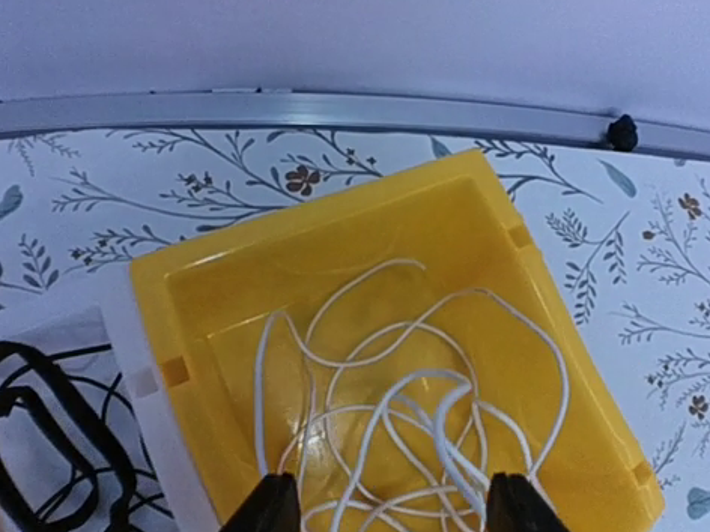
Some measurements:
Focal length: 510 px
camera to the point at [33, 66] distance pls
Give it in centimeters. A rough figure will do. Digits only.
23

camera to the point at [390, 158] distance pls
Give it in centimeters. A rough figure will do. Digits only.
25

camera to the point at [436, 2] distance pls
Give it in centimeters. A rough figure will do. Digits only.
22

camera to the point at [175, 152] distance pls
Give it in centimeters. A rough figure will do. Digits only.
24

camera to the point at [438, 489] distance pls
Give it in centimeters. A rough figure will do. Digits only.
20

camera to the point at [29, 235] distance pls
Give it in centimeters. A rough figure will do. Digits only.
21

